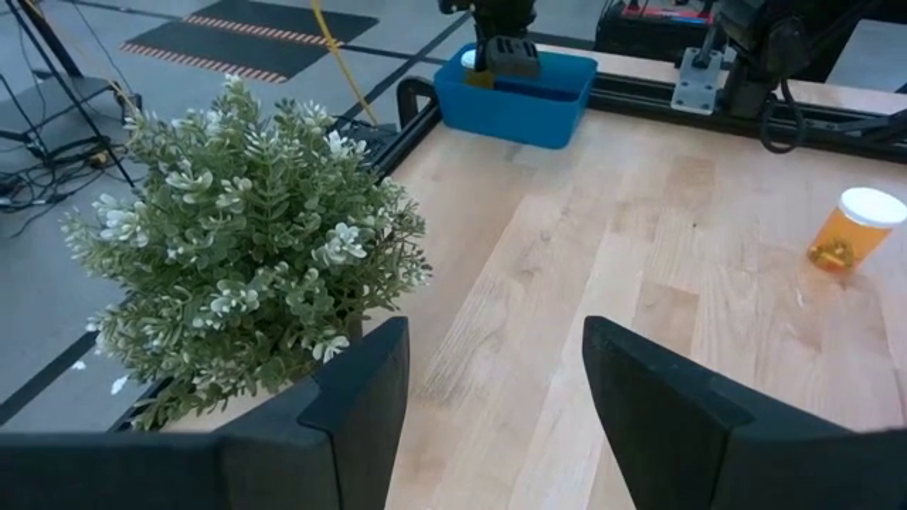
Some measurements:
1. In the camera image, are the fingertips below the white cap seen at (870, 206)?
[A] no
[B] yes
B
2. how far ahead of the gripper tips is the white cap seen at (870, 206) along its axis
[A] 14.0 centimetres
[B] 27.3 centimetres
B
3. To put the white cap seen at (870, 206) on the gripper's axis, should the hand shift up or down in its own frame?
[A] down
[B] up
A
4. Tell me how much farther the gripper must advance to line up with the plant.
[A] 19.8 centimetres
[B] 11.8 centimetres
B
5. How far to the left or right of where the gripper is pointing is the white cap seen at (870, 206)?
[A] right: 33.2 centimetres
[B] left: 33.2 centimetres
A
